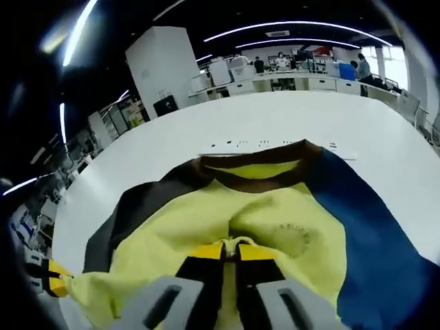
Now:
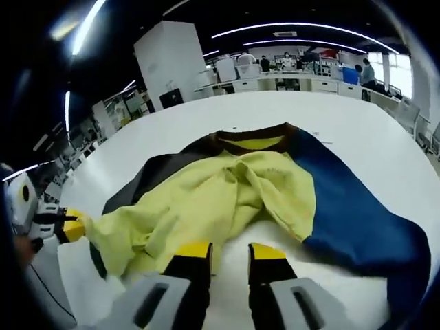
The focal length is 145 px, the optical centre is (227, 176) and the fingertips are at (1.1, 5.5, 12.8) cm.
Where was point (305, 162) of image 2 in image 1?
[331, 201]
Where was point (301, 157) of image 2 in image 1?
[325, 192]
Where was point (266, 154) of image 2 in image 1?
[278, 195]
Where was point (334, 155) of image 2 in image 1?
[369, 188]
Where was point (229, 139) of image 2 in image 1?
[221, 167]
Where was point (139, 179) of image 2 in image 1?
[114, 219]
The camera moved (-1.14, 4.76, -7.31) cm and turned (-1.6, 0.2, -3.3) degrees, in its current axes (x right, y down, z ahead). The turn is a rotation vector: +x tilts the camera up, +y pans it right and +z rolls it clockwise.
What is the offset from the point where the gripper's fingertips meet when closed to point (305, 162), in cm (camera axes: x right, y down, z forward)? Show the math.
In image 1: (331, 201)
Lens distortion: too large to triangulate
Depth ~ 19.8 cm
Right of the camera ~ 11.9 cm
Down from the camera ~ -2.1 cm
Offset = (right, down, depth) - fingertips = (11.9, -2.1, 19.8) - (1.1, 5.5, 12.8) = (10.8, -7.6, 7.0) cm
Between the fingers? no
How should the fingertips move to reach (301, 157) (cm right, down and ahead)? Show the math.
In image 1: (325, 192)
Lens distortion: too large to triangulate
Depth ~ 20.2 cm
Right of the camera ~ 11.4 cm
Down from the camera ~ -2.9 cm
Offset = (right, down, depth) - fingertips = (11.4, -2.9, 20.2) - (1.1, 5.5, 12.8) = (10.3, -8.4, 7.4) cm
Between the fingers? no
